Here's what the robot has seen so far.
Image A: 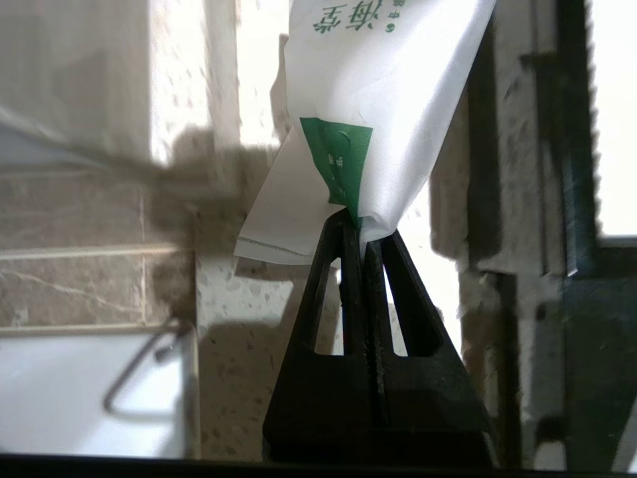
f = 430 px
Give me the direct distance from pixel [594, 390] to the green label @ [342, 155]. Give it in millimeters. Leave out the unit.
116
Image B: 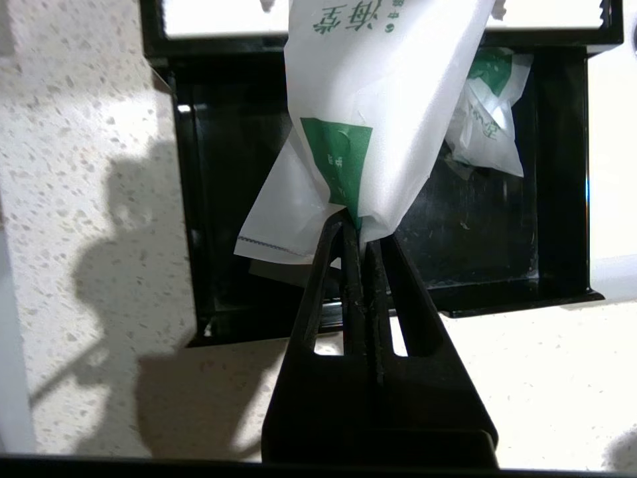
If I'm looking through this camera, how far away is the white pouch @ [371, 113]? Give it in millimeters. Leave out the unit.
115
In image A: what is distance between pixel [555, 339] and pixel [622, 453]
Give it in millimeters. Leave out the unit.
41
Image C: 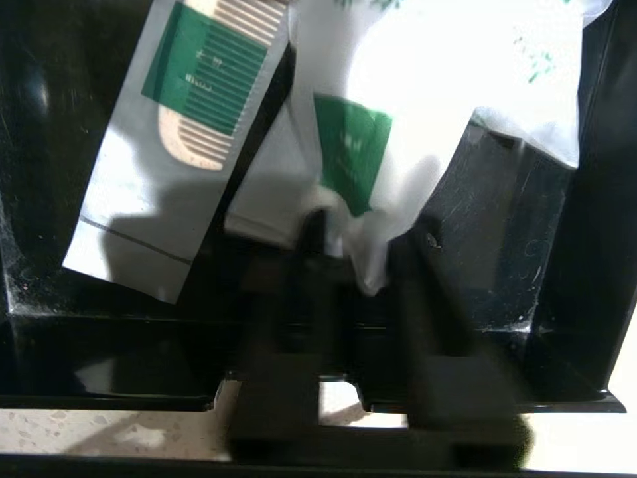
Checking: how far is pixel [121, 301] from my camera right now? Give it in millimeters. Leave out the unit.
153
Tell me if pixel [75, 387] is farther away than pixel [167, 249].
nope
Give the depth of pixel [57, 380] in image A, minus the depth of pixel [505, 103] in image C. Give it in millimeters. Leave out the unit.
276
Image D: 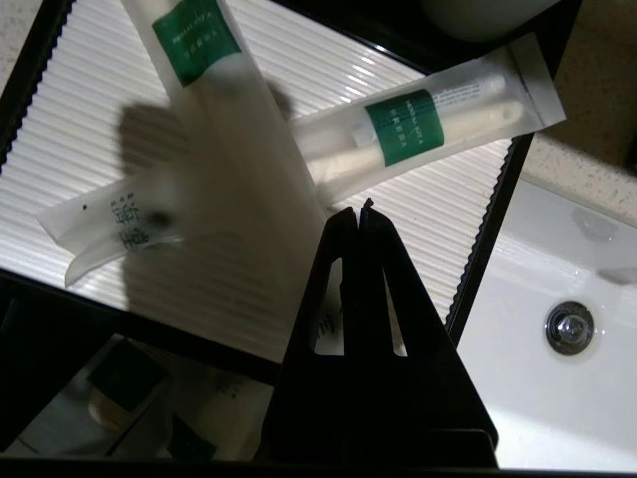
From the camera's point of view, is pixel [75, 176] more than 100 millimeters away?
yep
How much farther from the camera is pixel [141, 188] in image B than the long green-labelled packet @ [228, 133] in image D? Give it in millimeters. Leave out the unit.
68
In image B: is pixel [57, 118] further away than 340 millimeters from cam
nope
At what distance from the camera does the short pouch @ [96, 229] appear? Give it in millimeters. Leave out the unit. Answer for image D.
169
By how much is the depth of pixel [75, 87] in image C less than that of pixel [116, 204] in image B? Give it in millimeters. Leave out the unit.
105
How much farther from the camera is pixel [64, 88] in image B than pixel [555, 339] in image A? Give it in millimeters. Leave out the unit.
90
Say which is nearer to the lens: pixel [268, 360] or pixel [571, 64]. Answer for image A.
pixel [571, 64]
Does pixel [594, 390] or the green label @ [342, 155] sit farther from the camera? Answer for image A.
pixel [594, 390]
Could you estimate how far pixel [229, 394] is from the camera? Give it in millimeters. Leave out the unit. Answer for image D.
209
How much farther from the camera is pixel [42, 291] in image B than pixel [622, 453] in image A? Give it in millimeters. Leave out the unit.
99
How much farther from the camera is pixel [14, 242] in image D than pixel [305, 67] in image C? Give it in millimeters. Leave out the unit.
51
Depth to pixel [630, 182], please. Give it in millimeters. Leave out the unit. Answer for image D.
321
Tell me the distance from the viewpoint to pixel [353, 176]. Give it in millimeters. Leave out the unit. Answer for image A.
121
